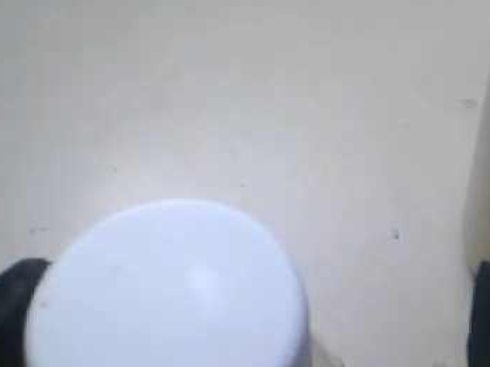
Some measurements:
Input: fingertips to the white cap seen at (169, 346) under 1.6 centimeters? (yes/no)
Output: no
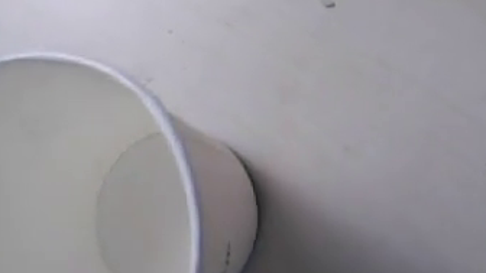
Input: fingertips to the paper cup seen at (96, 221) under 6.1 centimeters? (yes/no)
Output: no
